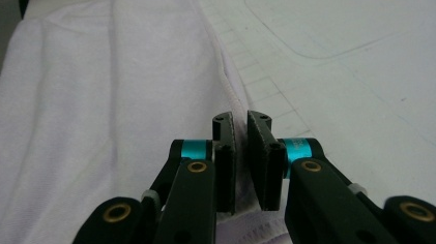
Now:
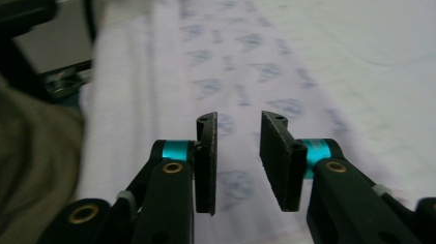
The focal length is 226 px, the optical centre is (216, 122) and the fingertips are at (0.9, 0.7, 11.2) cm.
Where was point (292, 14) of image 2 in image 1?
[231, 2]
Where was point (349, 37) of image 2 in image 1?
[285, 27]
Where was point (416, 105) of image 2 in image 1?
[344, 104]
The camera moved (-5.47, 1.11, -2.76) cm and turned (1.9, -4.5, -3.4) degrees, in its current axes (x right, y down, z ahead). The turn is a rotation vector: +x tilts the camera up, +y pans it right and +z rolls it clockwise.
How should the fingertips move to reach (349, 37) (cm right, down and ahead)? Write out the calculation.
In image 1: (285, 27)
Lens distortion: small
With the camera's turn undone = (285, 27) rotated by (-1.9, 4.5, 3.4) degrees = (309, 38)
Parallax in x = 309 - 349 = -40 px
Pixels from centre = 309 - 216 = 93 px
Depth = (focal length * move right - pixels from centre * move ahead) / parallax = (226 * (-5.47) - 93 * (-2.76)) / (-40) = (-1236.22 - (-256.68)) / (-40) = -979.54 / (-40) = 24.5 cm
Right of the camera ≈ 14.6 cm
Down from the camera ≈ -9.4 cm
From the fingertips = (right, down, depth) - fingertips = (14.6, -9.4, 24.5) - (0.9, 0.7, 11.2) = (13.7, -10.1, 13.3) cm
Is that point where the fingertips would close? no
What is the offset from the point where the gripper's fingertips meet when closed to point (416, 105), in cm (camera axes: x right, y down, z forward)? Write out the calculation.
In image 1: (344, 104)
Lens distortion: small
With the camera's turn undone = (344, 104) rotated by (-1.9, 4.5, 3.4) degrees = (369, 119)
Parallax in x = 369 - 416 = -47 px
Pixels from centre = 369 - 216 = 153 px
Depth = (focal length * move right - pixels from centre * move ahead) / parallax = (226 * (-5.47) - 153 * (-2.76)) / (-47) = (-1236.22 - (-422.28)) / (-47) = -813.94 / (-47) = 17.3 cm
Right of the camera ≈ 15.5 cm
Down from the camera ≈ -1.3 cm
From the fingertips = (right, down, depth) - fingertips = (15.5, -1.3, 17.3) - (0.9, 0.7, 11.2) = (14.6, -2.0, 6.1) cm
Is that point where the fingertips would close? no
